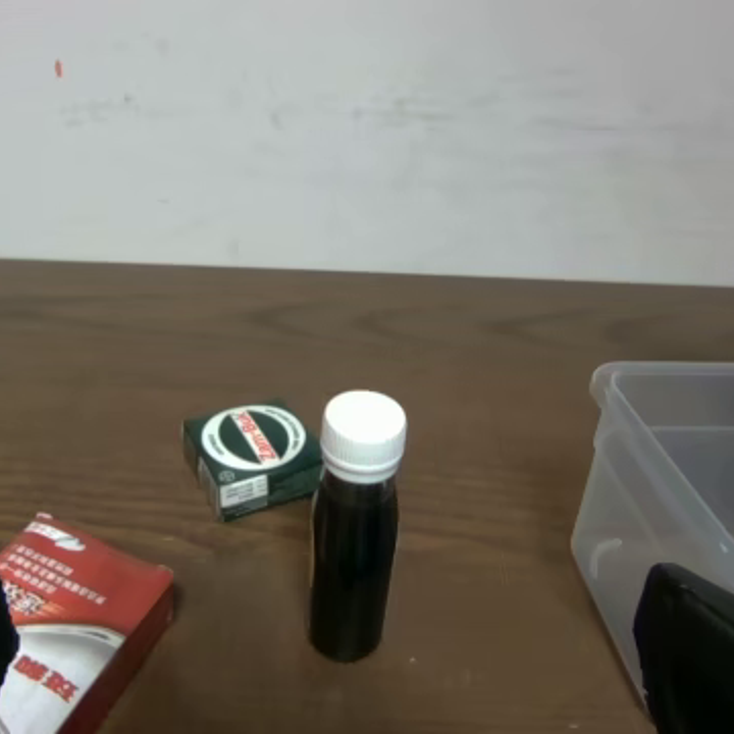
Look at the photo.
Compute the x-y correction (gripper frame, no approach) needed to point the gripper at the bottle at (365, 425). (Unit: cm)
right by 2.0 cm; down by 4.6 cm
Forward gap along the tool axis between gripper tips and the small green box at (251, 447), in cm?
approximately 22.5 cm
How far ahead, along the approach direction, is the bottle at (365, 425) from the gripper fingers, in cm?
approximately 12.6 cm
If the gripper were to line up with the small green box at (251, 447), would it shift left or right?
left
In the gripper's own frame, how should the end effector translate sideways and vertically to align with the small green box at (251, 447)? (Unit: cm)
left by 3.0 cm; down by 11.9 cm
